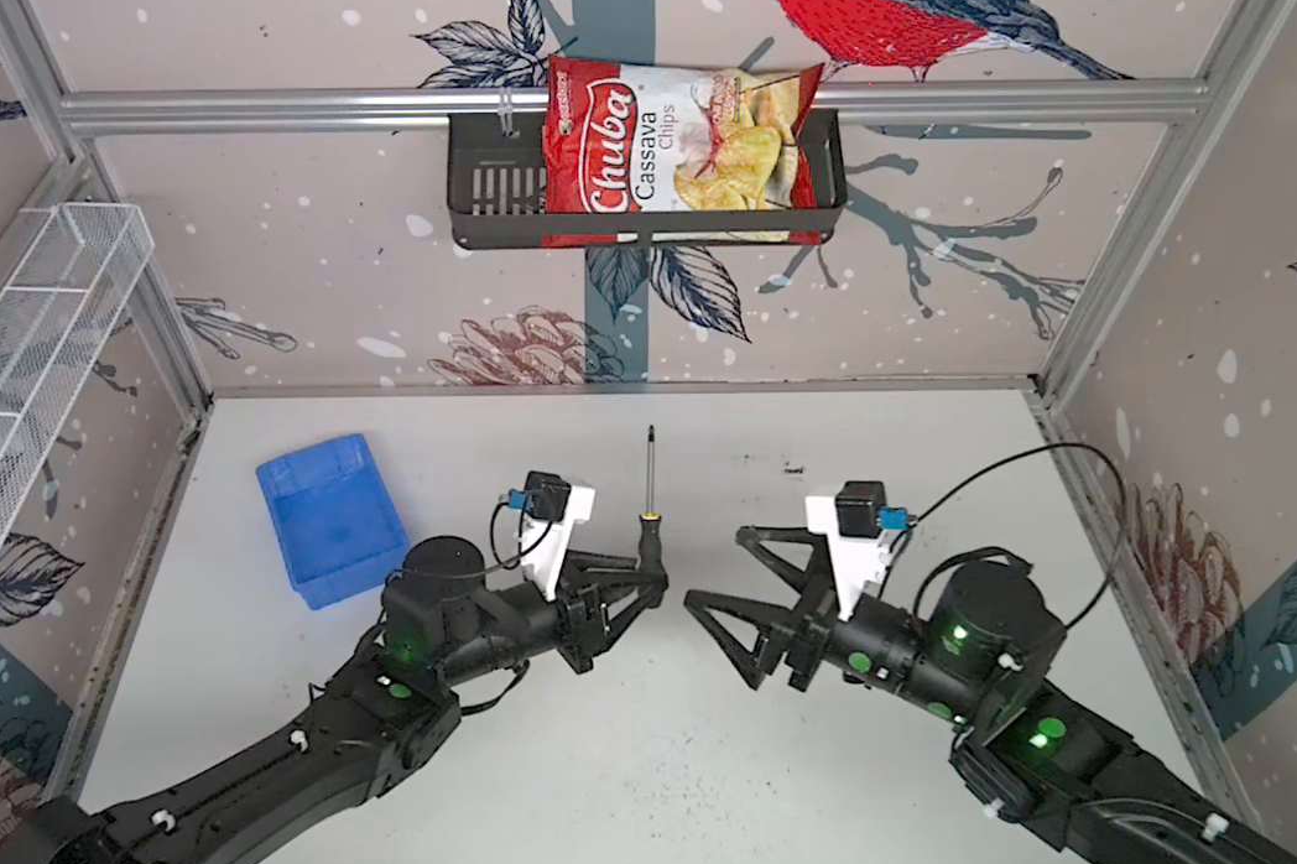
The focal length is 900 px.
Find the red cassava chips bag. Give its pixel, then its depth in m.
(618, 136), 0.888 m
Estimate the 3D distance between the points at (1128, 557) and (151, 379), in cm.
126.3
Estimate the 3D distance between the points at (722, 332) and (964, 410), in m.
0.344
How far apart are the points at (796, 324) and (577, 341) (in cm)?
29.7
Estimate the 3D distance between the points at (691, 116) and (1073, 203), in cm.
51.5
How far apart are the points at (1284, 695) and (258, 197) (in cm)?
120.1
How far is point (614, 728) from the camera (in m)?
0.924
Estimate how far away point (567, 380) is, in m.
1.273
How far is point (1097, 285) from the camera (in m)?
1.133
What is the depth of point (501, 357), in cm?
124.0
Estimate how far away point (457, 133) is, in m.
0.931
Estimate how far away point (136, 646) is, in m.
0.991
